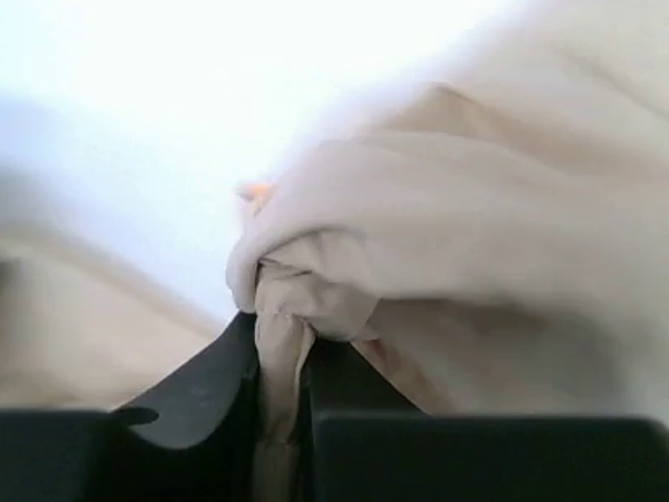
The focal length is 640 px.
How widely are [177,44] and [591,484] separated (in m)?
0.33

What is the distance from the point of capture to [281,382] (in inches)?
3.99

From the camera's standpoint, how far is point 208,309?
38.3 cm

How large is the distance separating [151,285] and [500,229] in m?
0.24

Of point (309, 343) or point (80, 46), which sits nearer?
point (309, 343)

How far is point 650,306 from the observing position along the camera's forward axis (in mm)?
249

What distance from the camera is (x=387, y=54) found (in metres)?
0.29

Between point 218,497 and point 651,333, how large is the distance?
235 mm

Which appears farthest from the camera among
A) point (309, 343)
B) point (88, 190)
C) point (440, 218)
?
point (88, 190)

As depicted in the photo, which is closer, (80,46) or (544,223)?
(544,223)

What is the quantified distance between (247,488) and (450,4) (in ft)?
0.80

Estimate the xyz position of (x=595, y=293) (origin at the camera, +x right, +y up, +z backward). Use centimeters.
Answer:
(9.9, -1.6, -24.5)

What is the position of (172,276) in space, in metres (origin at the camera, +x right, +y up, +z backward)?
(-0.098, -0.016, -0.386)

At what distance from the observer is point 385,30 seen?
0.29m

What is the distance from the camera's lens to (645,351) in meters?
0.26

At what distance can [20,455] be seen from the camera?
3.2cm

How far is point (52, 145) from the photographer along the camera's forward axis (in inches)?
15.05

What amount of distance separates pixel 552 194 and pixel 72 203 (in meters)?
0.29

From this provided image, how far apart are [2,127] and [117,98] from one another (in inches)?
3.73

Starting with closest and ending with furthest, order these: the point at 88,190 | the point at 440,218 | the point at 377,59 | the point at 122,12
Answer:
the point at 440,218 → the point at 377,59 → the point at 122,12 → the point at 88,190

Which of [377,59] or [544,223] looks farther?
[377,59]

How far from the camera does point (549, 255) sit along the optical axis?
238 mm

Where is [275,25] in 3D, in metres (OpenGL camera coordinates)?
(-0.029, 0.111, -0.306)
